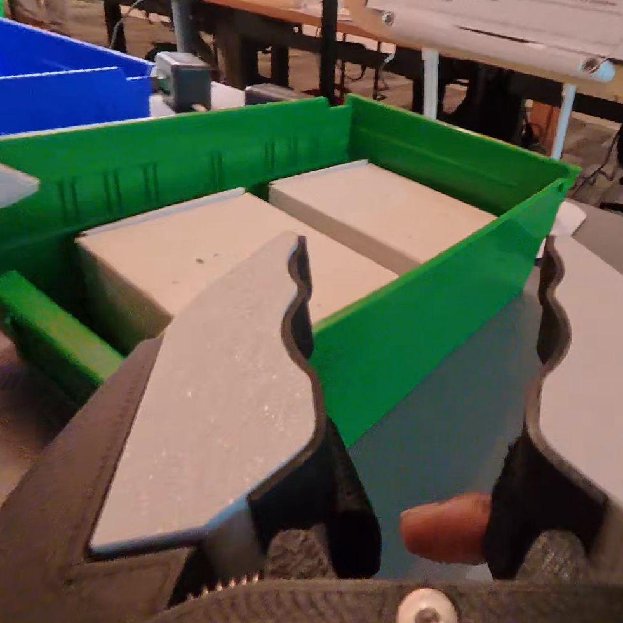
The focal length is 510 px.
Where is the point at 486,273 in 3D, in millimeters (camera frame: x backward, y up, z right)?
(-273, 22, 101)

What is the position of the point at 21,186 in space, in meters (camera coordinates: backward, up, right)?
(-0.279, 0.063, -0.131)

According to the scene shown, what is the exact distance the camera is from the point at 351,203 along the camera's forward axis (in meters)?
0.350

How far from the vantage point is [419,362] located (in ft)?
0.883

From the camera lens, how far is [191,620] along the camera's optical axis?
56mm

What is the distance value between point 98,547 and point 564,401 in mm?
64

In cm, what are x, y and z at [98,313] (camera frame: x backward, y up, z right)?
(-31.4, 0.2, -10.9)

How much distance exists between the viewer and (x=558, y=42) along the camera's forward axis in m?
0.364

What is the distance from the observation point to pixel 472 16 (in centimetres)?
40.5

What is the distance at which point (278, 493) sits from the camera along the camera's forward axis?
0.072 metres

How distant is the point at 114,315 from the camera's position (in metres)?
0.296

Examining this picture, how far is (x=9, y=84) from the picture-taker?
1.226ft

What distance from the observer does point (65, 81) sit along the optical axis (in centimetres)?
39.9
